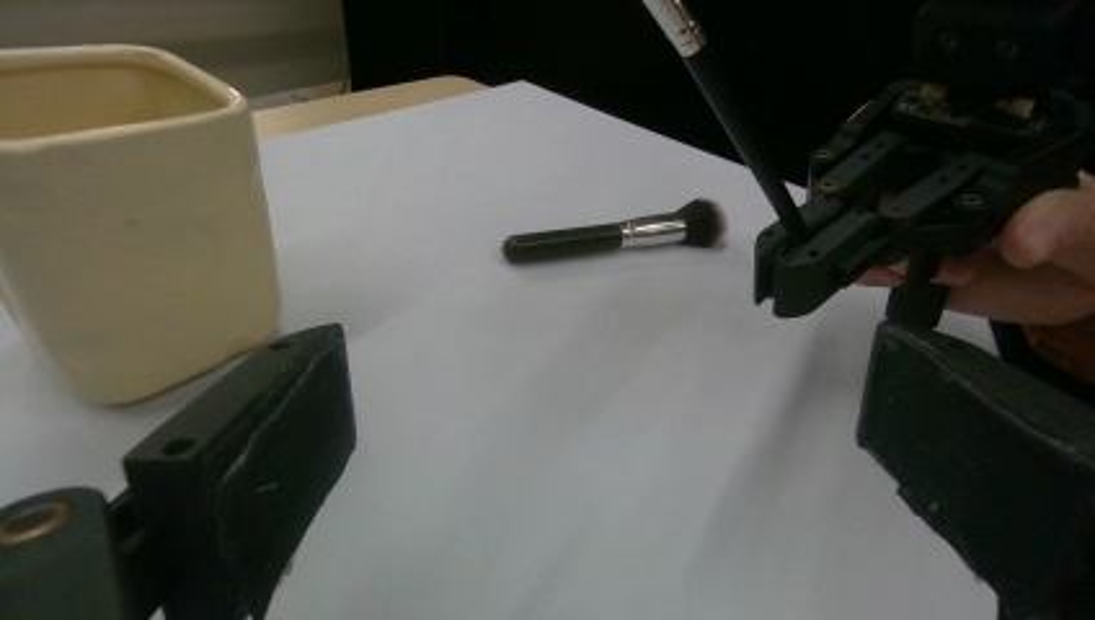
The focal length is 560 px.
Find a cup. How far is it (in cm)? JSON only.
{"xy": [138, 269], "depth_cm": 18.6}
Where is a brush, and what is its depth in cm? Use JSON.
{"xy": [690, 226], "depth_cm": 38.0}
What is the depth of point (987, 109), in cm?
19.7
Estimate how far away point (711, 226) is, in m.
0.38
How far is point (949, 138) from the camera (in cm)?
20.2
